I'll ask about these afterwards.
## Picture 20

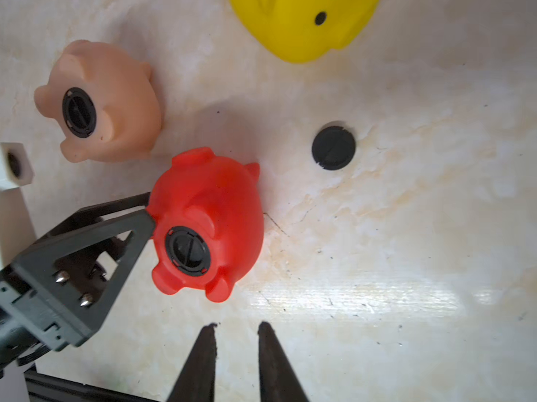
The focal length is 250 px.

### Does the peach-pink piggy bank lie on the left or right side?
left

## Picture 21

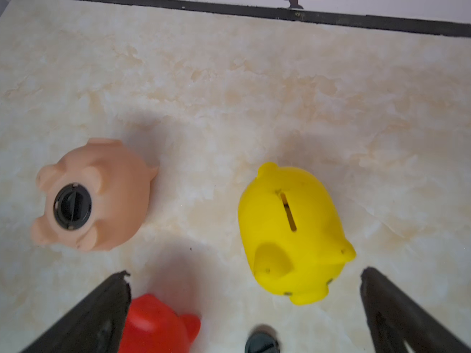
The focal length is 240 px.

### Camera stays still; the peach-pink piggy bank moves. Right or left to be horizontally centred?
right

